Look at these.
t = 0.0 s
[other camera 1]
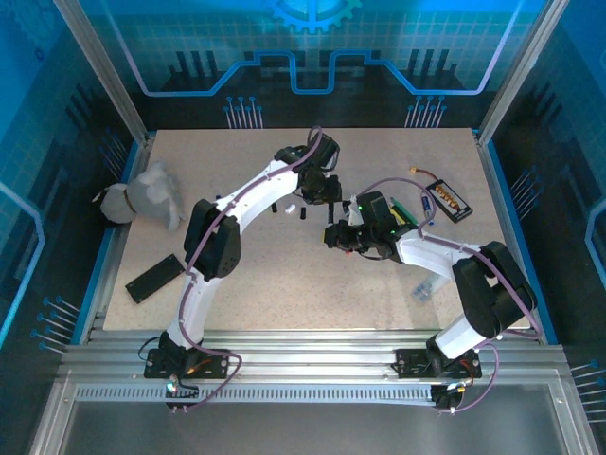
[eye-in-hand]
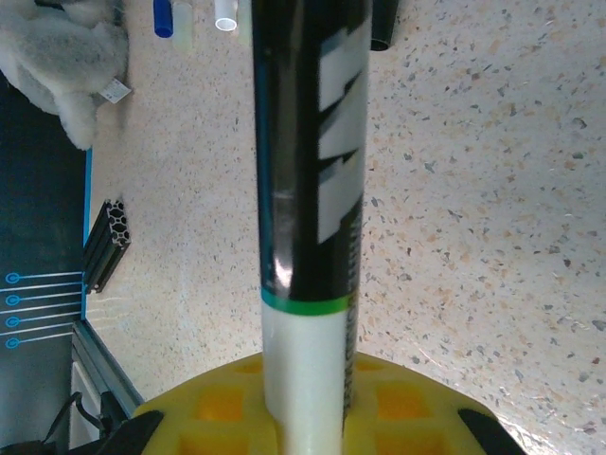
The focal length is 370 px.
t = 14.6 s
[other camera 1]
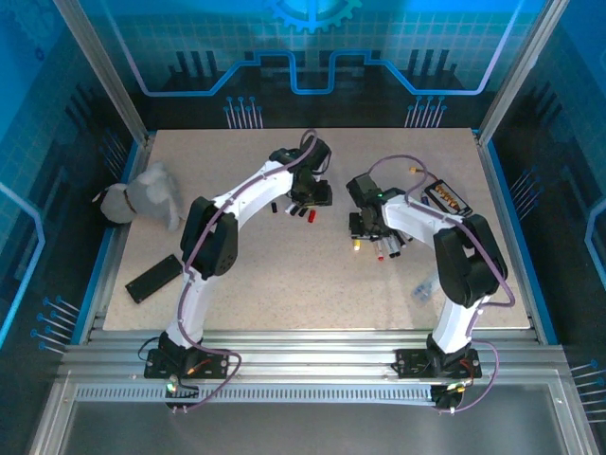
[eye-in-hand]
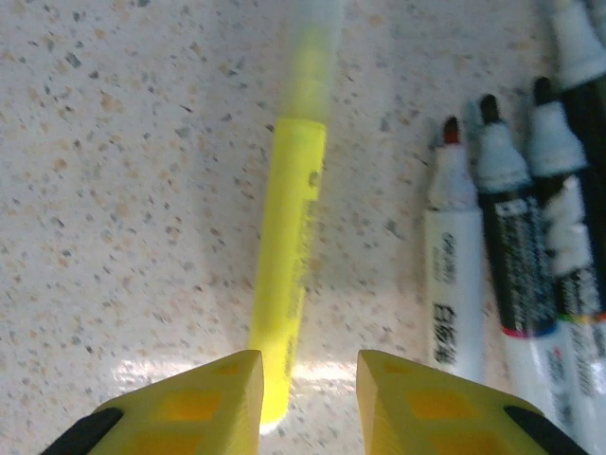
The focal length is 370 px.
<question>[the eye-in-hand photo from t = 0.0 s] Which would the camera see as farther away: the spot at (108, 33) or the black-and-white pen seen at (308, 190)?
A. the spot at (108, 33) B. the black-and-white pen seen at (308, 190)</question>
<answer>A. the spot at (108, 33)</answer>
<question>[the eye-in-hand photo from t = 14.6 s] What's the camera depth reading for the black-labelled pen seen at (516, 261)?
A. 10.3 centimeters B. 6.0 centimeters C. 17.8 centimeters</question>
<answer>A. 10.3 centimeters</answer>
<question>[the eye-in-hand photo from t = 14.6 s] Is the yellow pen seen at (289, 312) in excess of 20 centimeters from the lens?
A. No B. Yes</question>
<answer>A. No</answer>
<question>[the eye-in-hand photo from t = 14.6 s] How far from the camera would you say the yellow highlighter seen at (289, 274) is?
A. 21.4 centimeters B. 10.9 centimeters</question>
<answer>B. 10.9 centimeters</answer>
